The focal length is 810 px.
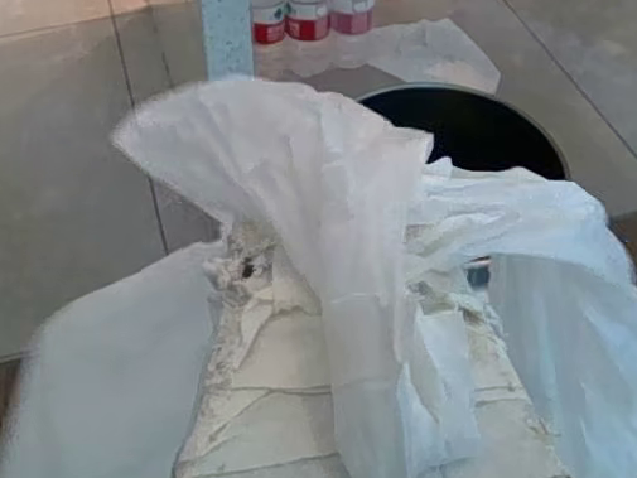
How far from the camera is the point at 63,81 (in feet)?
3.938

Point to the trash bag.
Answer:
(365,262)

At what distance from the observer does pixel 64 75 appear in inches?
47.64

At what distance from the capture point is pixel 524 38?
1.309 metres

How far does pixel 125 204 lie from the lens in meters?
1.032

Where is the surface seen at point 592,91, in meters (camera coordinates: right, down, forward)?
(0.399, -0.218, 1.227)

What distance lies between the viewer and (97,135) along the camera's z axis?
112.3 centimetres

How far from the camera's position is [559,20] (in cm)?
134.4

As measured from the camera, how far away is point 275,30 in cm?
115.9

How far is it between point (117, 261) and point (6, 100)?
1.232ft

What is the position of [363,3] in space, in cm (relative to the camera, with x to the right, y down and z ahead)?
(6.0, -33.4, 115.5)

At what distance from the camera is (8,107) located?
1.158m
